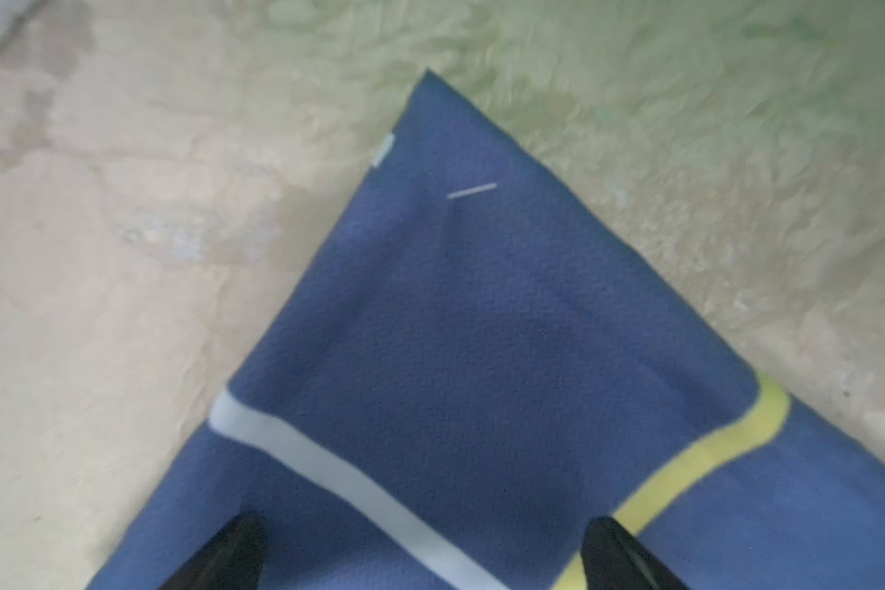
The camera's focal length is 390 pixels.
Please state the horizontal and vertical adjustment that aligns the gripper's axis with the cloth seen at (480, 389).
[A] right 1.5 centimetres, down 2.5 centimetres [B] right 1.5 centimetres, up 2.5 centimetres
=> [B] right 1.5 centimetres, up 2.5 centimetres
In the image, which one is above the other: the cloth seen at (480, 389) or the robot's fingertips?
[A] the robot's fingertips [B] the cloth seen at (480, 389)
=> [B] the cloth seen at (480, 389)
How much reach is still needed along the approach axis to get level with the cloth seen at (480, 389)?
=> 2.5 centimetres.
